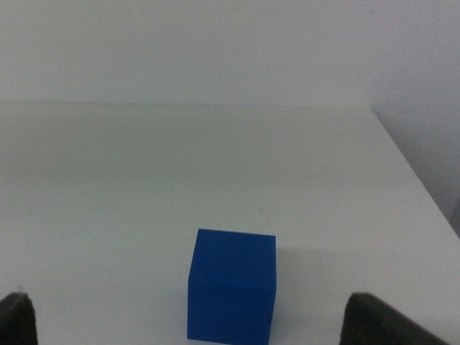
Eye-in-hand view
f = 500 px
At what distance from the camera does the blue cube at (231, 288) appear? About 27.7 centimetres
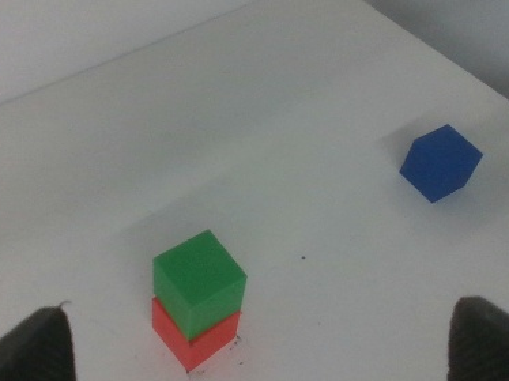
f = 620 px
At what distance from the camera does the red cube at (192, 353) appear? About 48.1 centimetres
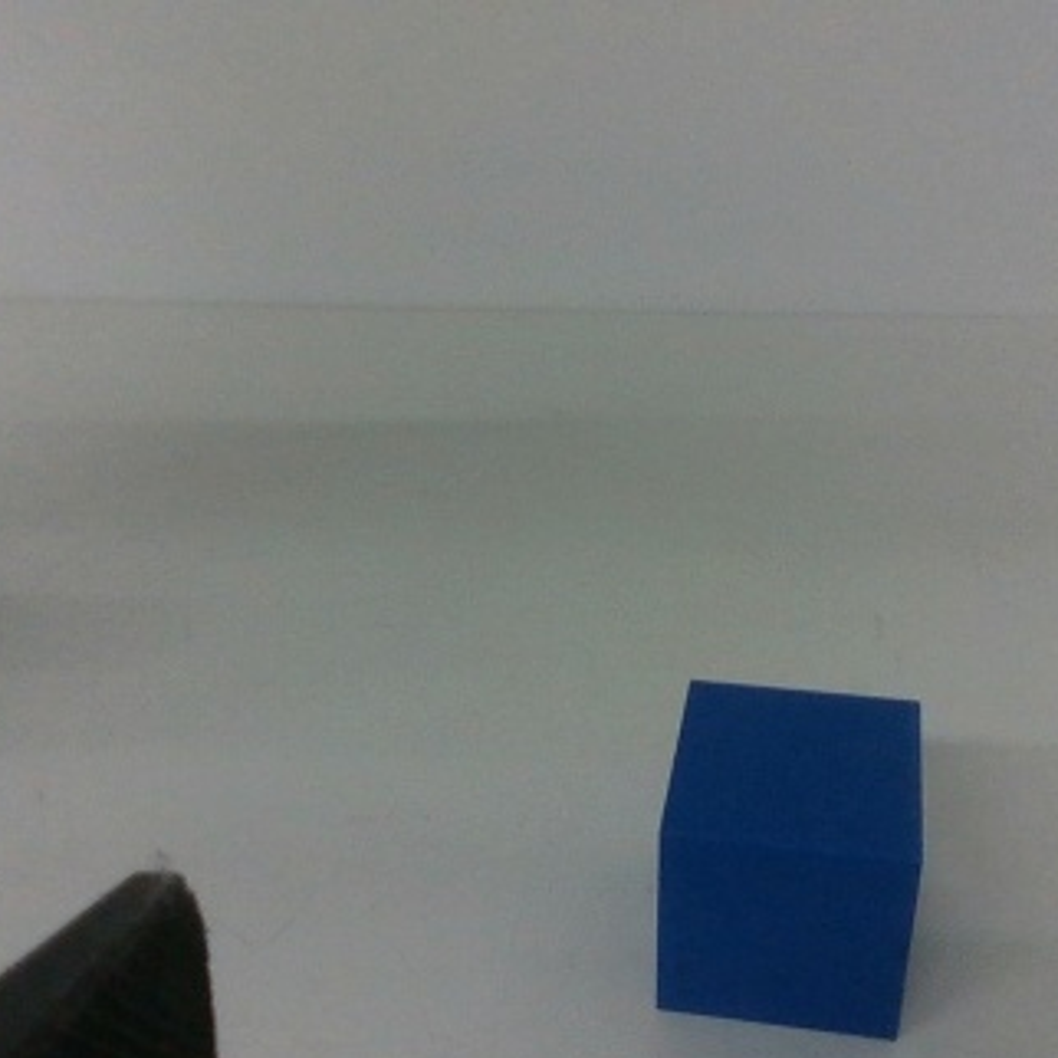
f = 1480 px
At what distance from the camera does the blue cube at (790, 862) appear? About 27.8 centimetres
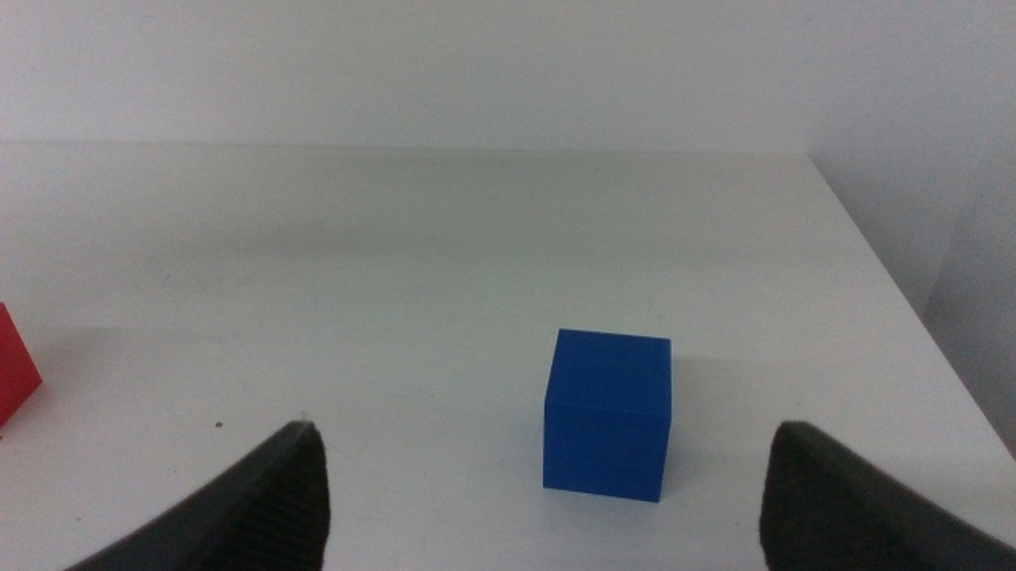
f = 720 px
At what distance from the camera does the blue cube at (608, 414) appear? About 27.9 centimetres
